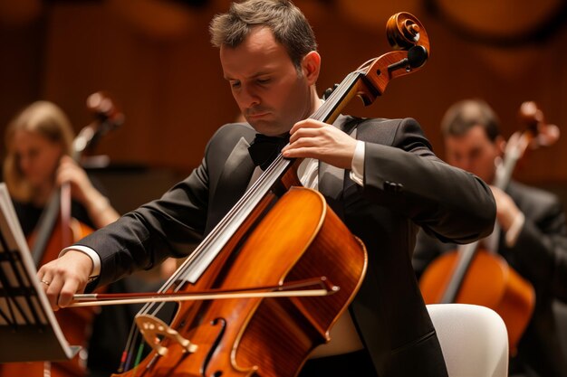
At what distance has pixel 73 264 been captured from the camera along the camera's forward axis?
275cm

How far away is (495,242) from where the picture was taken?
5.86 metres

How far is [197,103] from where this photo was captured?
8102mm

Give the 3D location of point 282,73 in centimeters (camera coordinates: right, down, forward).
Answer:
(0, -19, 293)

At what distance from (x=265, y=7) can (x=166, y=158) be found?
5.12 m

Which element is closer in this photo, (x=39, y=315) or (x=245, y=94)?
(x=39, y=315)

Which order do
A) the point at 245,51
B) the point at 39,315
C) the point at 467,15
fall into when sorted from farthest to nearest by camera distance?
the point at 467,15, the point at 245,51, the point at 39,315

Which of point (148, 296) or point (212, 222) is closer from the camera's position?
point (148, 296)

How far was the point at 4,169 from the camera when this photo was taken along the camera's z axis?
6.55 metres

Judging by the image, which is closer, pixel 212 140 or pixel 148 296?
pixel 148 296

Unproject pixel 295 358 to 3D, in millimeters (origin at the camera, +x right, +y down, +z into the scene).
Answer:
(17, 239, 2449)

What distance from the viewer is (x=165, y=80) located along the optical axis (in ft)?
26.8

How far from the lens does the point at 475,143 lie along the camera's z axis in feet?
19.6

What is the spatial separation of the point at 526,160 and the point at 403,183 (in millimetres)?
3228

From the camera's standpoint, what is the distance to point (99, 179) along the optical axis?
737cm

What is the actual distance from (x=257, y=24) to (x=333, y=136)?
1.41 ft

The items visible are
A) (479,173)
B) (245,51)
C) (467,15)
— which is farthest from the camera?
(467,15)

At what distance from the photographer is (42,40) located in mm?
8305

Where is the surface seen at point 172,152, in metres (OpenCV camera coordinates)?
(-0.52, -0.17, 8.10)

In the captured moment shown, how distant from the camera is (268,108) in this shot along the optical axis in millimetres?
2922

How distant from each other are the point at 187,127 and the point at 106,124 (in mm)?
1631

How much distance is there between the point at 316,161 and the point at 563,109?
426 cm

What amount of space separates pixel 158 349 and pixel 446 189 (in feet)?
1.69
